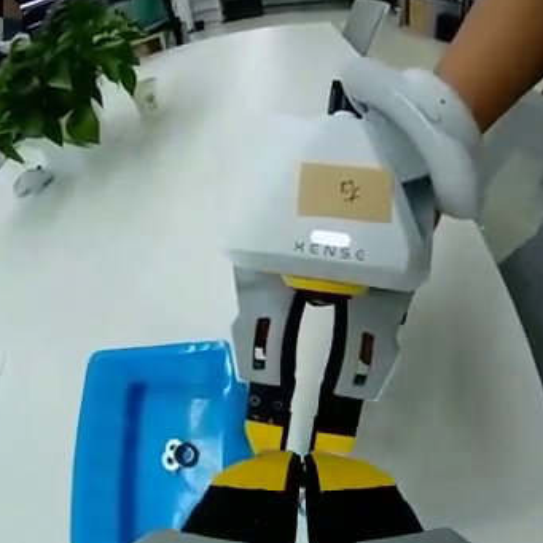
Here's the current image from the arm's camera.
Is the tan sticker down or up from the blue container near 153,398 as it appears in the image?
up

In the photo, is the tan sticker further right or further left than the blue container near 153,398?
right

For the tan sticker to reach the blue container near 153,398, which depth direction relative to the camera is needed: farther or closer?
farther

